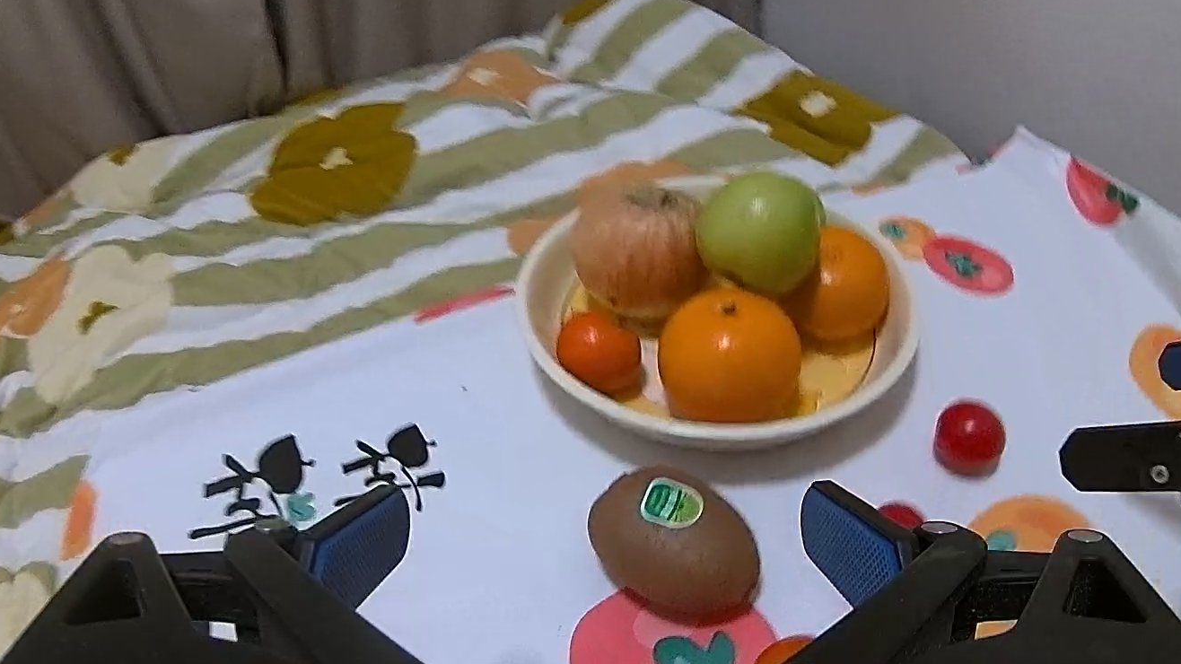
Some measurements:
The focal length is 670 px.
The 3D distance between the brown kiwi @ <674, 544> and the cream bowl @ <723, 436> comes to 52 millimeters.
Of the reddish apple @ <638, 252> and the brown kiwi @ <674, 544>, the one sitting further away is the reddish apple.
Of the cream bowl @ <723, 436> and the small tangerine @ <599, 353>, the camera is farther from the small tangerine.
The green apple @ <759, 230> is approximately 55 millimeters in width.
